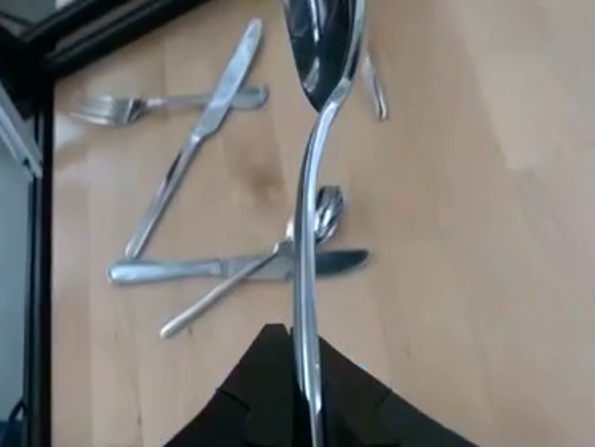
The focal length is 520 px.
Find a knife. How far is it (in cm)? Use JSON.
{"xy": [241, 61], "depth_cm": 42.9}
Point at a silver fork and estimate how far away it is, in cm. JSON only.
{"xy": [109, 110], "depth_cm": 49.0}
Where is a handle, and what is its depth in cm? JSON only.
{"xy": [131, 270], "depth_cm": 42.2}
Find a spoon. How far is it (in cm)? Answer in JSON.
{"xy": [329, 195], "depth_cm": 35.7}
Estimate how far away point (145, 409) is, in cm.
38.7
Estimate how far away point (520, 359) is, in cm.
28.4
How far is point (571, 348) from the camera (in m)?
0.27
